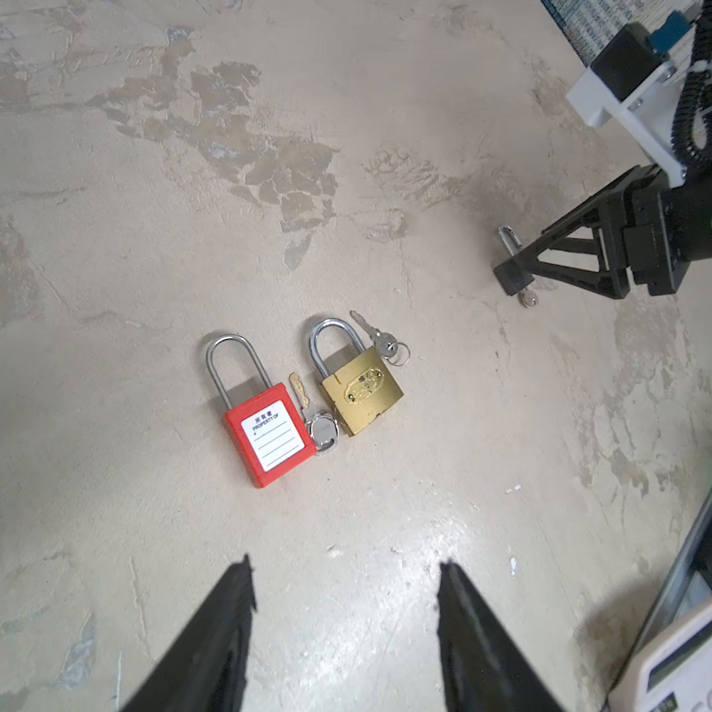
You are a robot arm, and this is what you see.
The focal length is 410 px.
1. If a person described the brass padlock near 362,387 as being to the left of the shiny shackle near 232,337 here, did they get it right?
no
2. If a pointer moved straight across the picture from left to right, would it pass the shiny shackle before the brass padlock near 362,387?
yes
